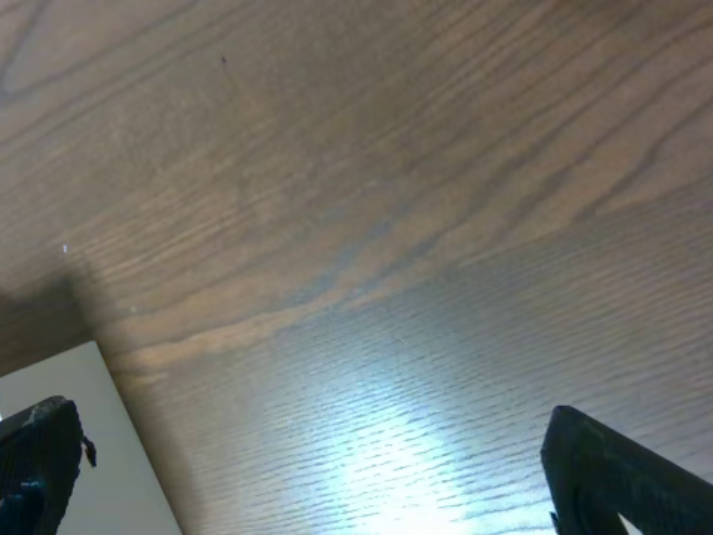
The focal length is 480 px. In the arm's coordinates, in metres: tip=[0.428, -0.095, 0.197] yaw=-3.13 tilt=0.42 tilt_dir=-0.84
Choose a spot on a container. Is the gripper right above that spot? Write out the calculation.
Container: at (125, 445)
Going straight down, the gripper lands at: (404, 284)
Gap right in the image: about -0.198 m
Gap up in the image: about -0.128 m
Image right, in the arm's axes = (cos(yaw), sin(yaw)) = (cos(-3.13), sin(-3.13)) = (-1.000, -0.012)
Image up, in the arm's axes = (-sin(yaw), cos(yaw)) = (0.012, -1.000)
Move = gap right * image right + gap up * image up = -0.198 * (-1.000, -0.012) + (-0.128) * (0.012, -1.000) = (0.196, 0.130) m
Goal = tip + move = (0.428, -0.095) + (0.196, 0.130) = (0.624, 0.035) m
Length of the move = sqrt(0.196^2 + 0.130^2) = 0.235 m
Lined up (within 0.02 m)? 0.235 >= 0.02, so no
